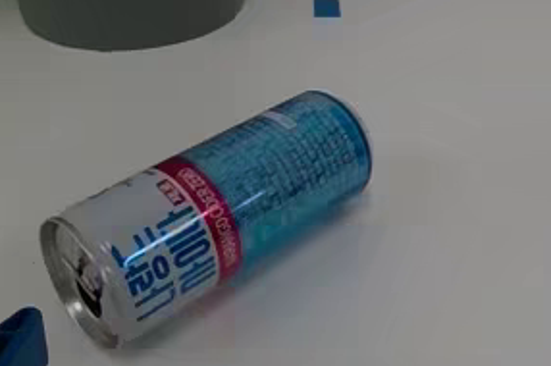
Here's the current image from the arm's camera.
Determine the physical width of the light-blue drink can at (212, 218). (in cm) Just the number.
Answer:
5.2
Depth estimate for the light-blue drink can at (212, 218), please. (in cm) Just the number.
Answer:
27.6
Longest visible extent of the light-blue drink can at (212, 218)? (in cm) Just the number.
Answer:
13.9
